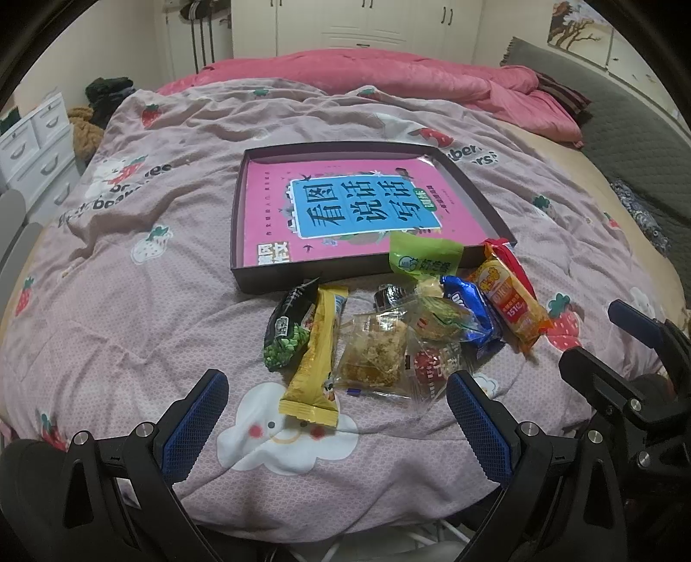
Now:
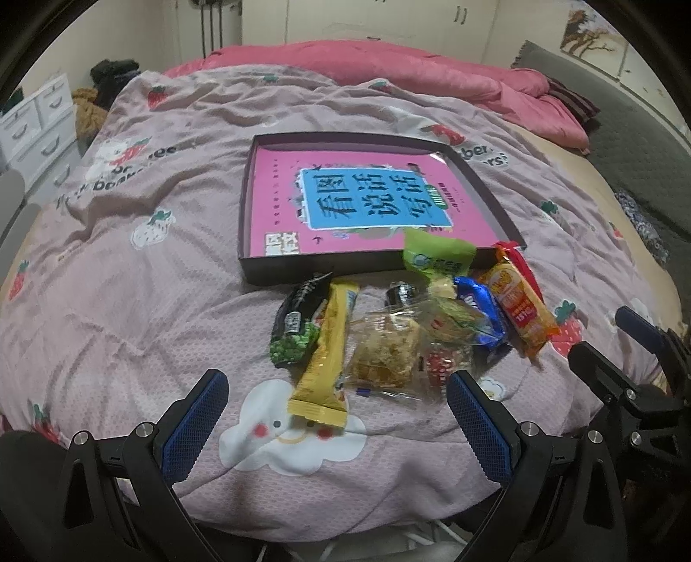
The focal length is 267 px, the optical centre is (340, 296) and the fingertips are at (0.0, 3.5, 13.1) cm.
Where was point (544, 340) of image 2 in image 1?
[538, 334]
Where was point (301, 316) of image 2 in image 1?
[289, 320]
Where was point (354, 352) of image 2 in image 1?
[343, 354]
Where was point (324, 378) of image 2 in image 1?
[314, 379]
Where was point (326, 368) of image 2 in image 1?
[315, 369]
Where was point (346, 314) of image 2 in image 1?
[334, 317]
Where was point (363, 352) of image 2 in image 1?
[351, 353]
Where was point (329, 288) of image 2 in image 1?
[317, 293]
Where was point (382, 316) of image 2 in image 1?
[368, 318]
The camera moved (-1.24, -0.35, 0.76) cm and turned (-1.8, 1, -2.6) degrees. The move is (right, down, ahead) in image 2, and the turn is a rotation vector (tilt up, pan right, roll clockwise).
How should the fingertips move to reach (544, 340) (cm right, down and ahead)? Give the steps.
Same point in image 1: (538, 334)
Lens distortion: too large to triangulate
Estimated depth ≈ 18.7 cm
Right of the camera ≈ 18.5 cm
Down from the camera ≈ 4.0 cm
Offset = (right, down, depth) − fingertips = (18.5, 4.0, 18.7) − (0.0, 3.5, 13.1) = (18.5, 0.5, 5.6) cm
Is that point where the fingertips would close? no
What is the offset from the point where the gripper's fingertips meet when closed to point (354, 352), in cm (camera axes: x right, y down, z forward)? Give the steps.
Same point in image 1: (343, 354)
Lens distortion: small
Corrected for the turn = (343, 354) rotated by (1.8, -1, 2.6) degrees = (336, 345)
Shift in x = 336 − 354 = -18 px
Pixels from centre = 336 − 340 = -4 px
Depth = (focal length × move right − pixels from centre × move ahead) / shift = (267 × (-1.24) − (-4) × 0.76) / (-18) = (-331.08 − (-3.04)) / (-18) = -328.04 / (-18) = 18.2 cm
Right of the camera = (x − centre x) × depth / focal length = (354 − 340) × 18.2 / 267 = 1.0 cm
Down from the camera = (y − centre y) × depth / focal length = (352 − 296) × 18.2 / 267 = 3.8 cm
Offset = (right, down, depth) − fingertips = (1.0, 3.8, 18.2) − (0.0, 3.5, 13.1) = (1.0, 0.3, 5.1) cm
Is that point where the fingertips would close? no
